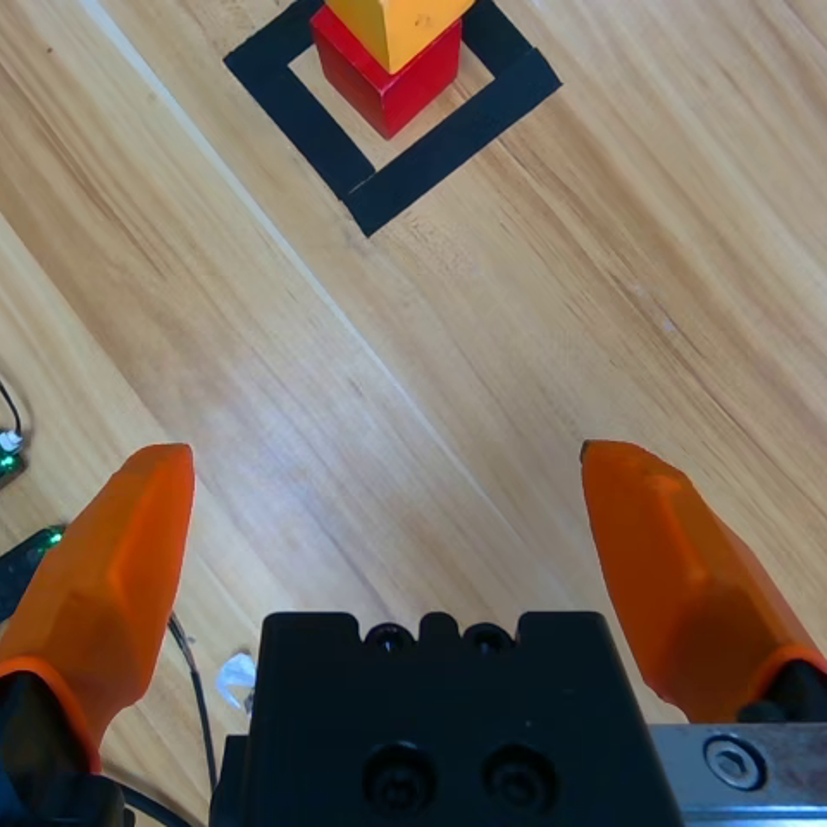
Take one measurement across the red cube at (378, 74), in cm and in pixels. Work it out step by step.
Real size ≈ 5.2 cm
Endpoints: (323, 69), (451, 82)
Apparent size = √((451 − 323)² + (82 − 69)²) = 129 px
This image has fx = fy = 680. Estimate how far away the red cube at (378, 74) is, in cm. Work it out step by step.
Depth = focal length × real size / apparent size = 680 × 5.2 / 129 = 27.4 cm
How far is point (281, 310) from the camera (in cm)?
28.6
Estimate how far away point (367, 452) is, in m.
0.282
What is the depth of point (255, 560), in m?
0.286
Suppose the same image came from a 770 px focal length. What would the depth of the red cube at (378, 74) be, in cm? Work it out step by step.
Depth = focal length × real size / apparent size = 770 × 5.2 / 129 = 31.0 cm
